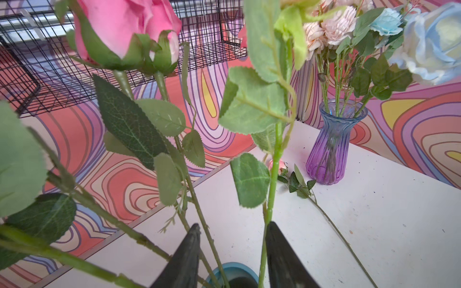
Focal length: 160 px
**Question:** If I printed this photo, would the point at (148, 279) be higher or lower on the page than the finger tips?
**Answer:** lower

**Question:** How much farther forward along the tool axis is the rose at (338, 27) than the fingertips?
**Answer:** 305 mm

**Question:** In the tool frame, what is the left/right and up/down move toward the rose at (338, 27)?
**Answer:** right by 210 mm / up by 133 mm

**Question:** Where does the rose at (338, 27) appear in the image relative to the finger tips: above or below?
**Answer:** above

